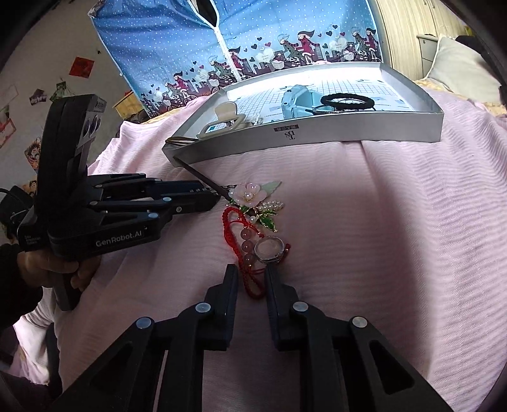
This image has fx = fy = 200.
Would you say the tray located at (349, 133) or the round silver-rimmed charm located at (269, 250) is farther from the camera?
tray
